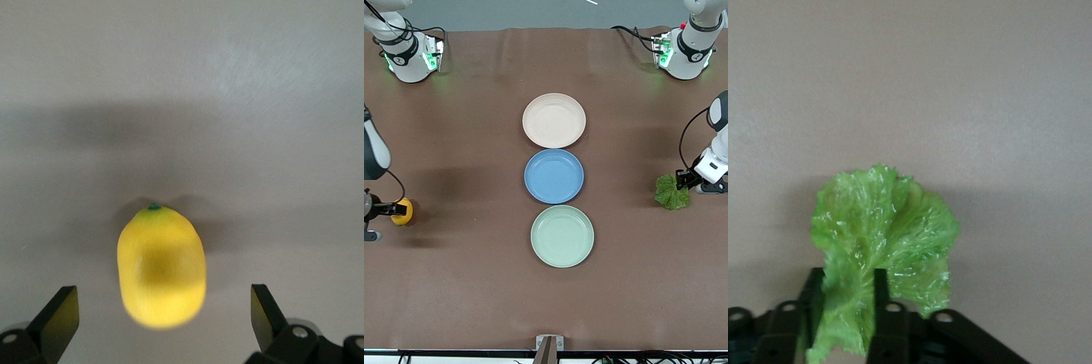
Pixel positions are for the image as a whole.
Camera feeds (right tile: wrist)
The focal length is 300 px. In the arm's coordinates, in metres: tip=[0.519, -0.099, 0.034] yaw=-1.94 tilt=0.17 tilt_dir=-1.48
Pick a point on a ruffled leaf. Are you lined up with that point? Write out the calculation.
Ruffled leaf: at (883, 242)
Where the gripper would land: (848, 296)
Error right in the image ≈ 0.019 m
Error up in the image ≈ 0.030 m
Image right, in the arm's axes = (cos(yaw), sin(yaw)) = (cos(-1.94), sin(-1.94)) = (-0.361, -0.933)
Image up, in the arm's axes = (-sin(yaw), cos(yaw)) = (0.933, -0.361)
Move = error right · image right + error up · image up = 0.019 · (-0.361, -0.933) + 0.030 · (0.933, -0.361) = (0.021, -0.029) m
New position = tip + move = (0.519, -0.099) + (0.021, -0.029) = (0.540, -0.128) m
Distance to move = √(0.021² + (-0.029)²) = 0.036 m
Lined up (within 0.02 m)? 0.036 ≥ 0.02, so no
